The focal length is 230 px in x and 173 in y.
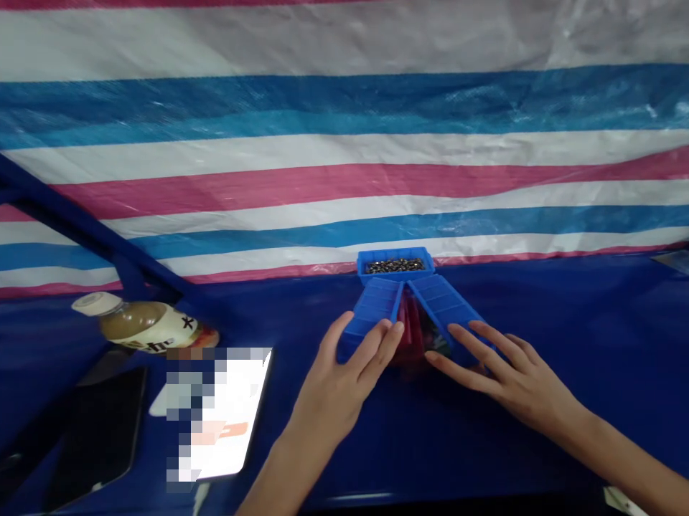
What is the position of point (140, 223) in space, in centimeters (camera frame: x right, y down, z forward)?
(-32.9, -7.6, 43.4)

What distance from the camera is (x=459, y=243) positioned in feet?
1.51

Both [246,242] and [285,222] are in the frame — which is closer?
[285,222]

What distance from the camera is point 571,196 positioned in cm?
36.5

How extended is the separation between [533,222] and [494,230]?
0.08 metres

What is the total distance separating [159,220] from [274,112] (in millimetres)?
293

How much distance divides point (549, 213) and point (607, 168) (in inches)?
4.67

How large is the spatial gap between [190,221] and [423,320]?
0.43 meters

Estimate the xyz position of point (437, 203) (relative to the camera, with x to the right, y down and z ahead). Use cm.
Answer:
(17.9, -13.7, 40.7)

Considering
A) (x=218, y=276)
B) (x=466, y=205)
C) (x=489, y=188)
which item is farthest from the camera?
(x=218, y=276)

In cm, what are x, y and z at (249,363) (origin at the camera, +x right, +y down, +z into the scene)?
(-19.0, 28.8, 50.2)

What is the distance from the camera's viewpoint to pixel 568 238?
412 mm

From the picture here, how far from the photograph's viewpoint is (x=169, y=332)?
0.34m

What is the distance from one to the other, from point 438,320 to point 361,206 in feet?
0.95

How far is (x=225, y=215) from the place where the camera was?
16.48 inches

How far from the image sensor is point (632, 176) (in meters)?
0.32

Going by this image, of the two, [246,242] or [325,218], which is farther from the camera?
[246,242]

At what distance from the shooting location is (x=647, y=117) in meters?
0.23

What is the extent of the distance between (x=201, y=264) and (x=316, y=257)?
0.23m

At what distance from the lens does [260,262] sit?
51.0 cm

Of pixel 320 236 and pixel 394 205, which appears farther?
pixel 320 236

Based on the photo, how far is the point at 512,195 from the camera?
38.8 cm

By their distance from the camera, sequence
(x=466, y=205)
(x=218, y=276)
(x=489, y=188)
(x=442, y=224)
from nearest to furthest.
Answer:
(x=489, y=188) → (x=466, y=205) → (x=442, y=224) → (x=218, y=276)
